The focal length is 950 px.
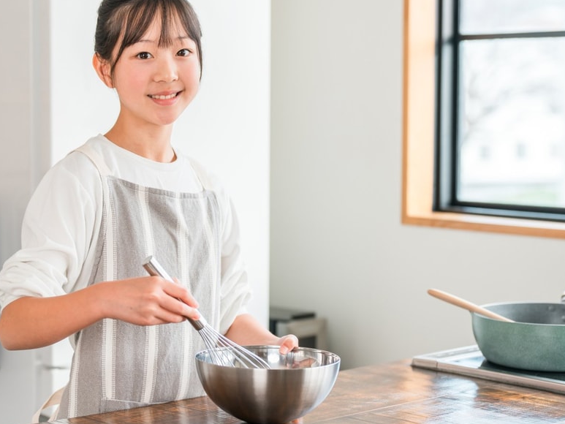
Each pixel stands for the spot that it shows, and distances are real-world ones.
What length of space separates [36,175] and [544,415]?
146cm

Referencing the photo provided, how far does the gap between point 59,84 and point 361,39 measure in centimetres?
133

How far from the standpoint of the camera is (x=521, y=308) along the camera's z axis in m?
1.78

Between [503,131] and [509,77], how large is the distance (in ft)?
0.60

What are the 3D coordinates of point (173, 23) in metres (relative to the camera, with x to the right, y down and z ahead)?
(-0.17, -0.30, 1.51)

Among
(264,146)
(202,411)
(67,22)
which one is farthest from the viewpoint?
(264,146)

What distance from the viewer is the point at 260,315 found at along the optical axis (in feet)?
9.37

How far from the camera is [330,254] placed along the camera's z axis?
3.46 m

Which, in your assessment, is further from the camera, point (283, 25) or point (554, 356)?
point (283, 25)

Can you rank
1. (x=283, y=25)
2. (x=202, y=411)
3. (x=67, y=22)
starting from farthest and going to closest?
(x=283, y=25)
(x=67, y=22)
(x=202, y=411)

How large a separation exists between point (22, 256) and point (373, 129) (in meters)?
2.08

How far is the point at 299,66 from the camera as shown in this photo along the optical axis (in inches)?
138

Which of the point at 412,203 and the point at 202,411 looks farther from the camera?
the point at 412,203

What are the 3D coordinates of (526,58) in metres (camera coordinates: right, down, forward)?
(0.81, -0.51, 3.16)

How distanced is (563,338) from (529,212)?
5.41 feet

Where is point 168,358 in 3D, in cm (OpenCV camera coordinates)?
(-18, 23, 152)

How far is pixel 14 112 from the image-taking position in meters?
2.39

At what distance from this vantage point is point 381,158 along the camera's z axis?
10.8 ft

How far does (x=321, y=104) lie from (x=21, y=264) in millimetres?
2203

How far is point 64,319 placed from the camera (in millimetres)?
1307

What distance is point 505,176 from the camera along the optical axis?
323 cm

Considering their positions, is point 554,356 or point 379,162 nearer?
point 554,356

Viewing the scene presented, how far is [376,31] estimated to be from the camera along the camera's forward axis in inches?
129
